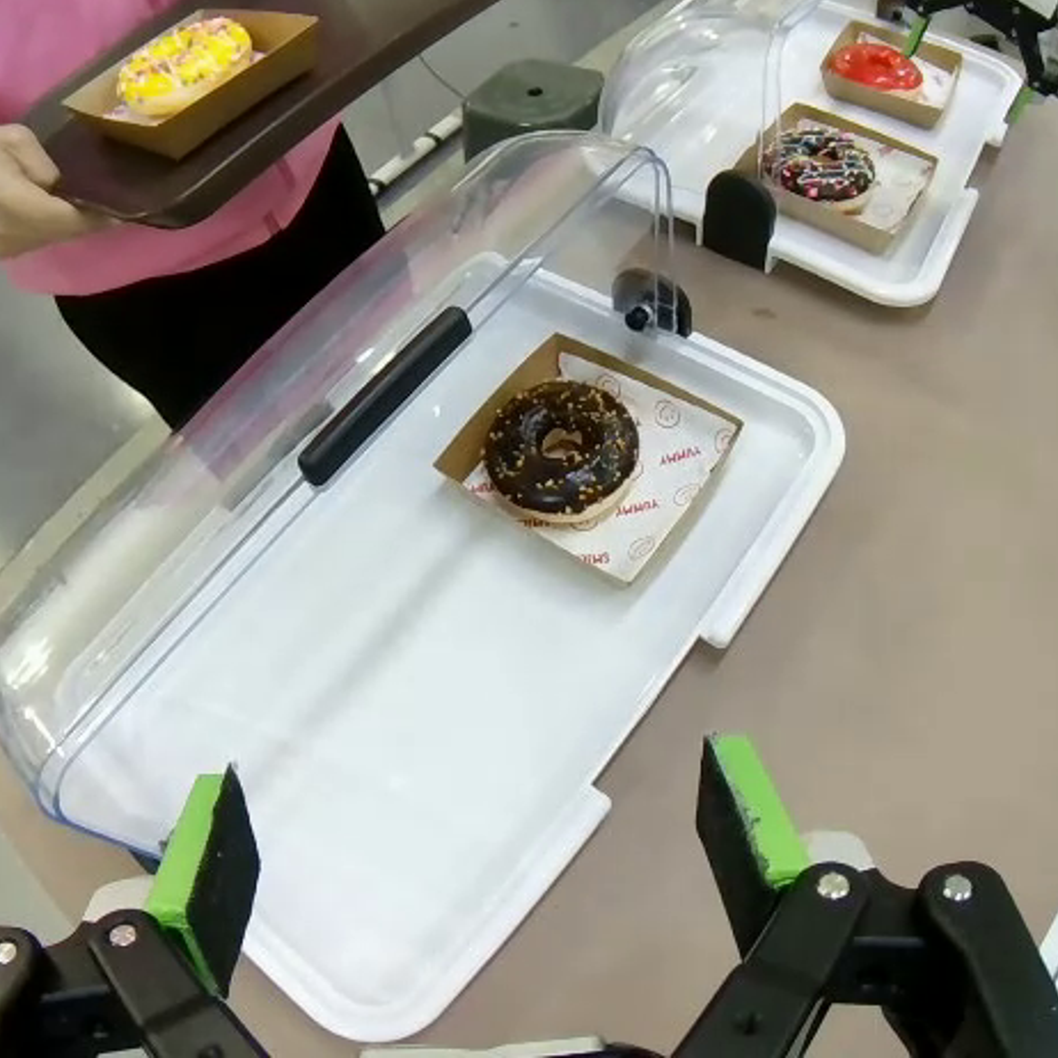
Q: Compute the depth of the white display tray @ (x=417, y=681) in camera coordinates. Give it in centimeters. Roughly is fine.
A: Roughly 46 cm.
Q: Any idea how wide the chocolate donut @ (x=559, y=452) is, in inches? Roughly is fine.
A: I'd say 4 in.
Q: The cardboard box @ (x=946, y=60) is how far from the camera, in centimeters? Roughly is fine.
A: Roughly 66 cm from the viewpoint.
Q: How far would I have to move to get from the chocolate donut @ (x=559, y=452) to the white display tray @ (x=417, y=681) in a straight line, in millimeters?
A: ~158 mm
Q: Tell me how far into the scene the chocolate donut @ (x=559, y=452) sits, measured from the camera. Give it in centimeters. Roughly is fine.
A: Depth: 49 cm.
